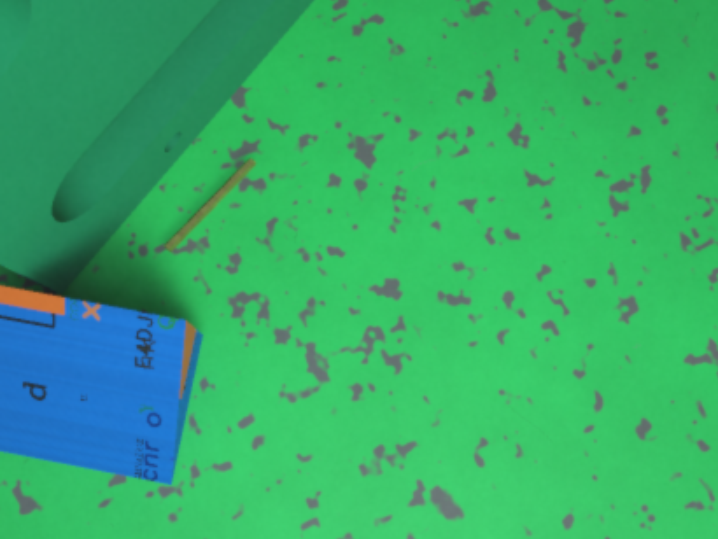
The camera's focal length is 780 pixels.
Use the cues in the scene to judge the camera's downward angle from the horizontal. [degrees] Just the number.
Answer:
79
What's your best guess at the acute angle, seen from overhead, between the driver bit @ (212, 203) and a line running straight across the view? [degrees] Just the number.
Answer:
49
